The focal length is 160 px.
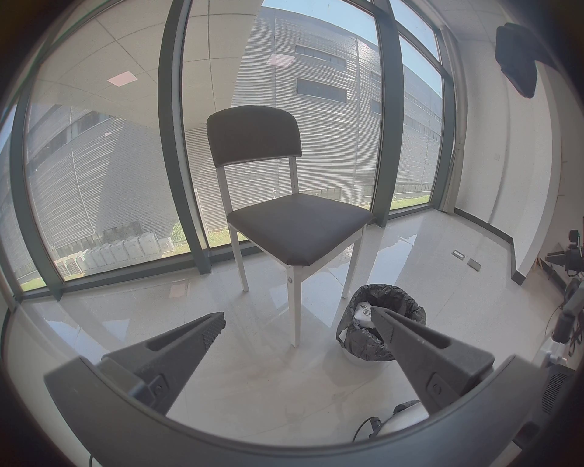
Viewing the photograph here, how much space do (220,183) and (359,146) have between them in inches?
42.35

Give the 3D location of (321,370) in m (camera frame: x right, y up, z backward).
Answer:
(0.103, -0.472, -0.433)

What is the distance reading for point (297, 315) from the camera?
0.408m

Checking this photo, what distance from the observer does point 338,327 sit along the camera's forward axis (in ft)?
1.393

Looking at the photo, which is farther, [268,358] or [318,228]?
[268,358]

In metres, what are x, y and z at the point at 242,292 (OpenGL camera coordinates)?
(-0.249, -0.294, -0.744)

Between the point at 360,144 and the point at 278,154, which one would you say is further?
the point at 360,144

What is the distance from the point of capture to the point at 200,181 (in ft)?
2.532

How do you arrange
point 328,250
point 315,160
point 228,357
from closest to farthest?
point 328,250 < point 228,357 < point 315,160

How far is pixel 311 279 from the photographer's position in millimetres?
833

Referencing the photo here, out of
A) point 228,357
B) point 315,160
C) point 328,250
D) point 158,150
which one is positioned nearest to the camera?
point 328,250

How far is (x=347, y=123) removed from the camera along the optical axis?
943 mm

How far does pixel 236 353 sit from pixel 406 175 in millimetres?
2059

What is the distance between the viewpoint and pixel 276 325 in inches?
23.42

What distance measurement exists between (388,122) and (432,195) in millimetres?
1669

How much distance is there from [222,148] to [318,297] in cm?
72.9

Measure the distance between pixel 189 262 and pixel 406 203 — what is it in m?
2.278

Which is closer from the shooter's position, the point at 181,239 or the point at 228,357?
the point at 228,357

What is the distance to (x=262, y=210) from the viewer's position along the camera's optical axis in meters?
0.503

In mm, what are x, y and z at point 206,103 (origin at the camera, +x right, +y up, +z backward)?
(-437, 670, -599)

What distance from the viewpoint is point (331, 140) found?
96.1cm

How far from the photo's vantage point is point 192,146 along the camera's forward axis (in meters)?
0.674

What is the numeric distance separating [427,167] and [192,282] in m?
2.757
